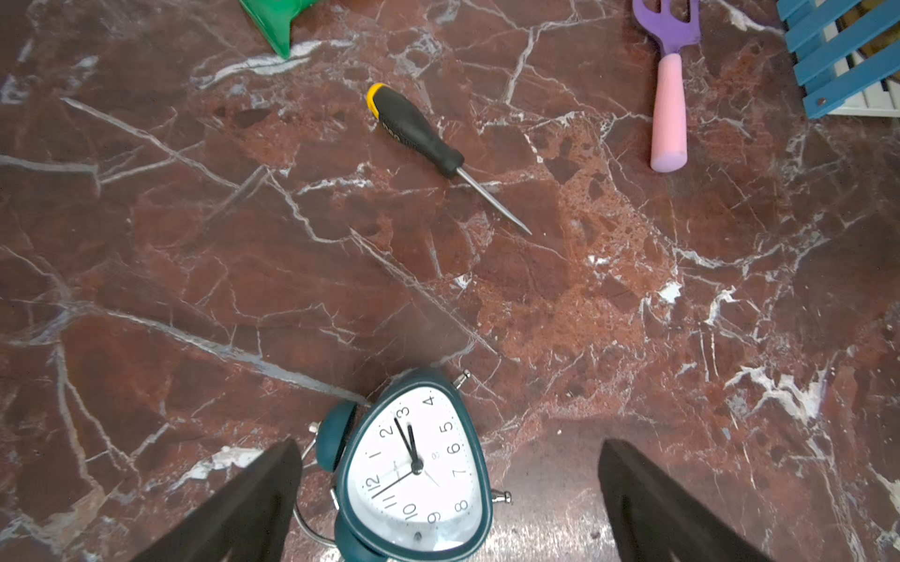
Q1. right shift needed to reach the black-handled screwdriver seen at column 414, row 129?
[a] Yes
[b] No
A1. [b]

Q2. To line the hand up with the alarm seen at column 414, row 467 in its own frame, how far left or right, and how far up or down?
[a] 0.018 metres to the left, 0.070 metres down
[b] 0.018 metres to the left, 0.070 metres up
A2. [a]

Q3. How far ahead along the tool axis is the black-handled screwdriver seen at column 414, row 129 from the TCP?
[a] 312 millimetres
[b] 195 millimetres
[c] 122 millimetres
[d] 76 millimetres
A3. [b]

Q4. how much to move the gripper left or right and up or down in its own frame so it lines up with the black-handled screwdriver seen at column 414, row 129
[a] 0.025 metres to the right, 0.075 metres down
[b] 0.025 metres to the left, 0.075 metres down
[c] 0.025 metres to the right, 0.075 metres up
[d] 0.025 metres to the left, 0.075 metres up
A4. [d]

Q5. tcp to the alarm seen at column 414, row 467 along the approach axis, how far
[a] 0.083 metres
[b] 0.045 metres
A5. [b]

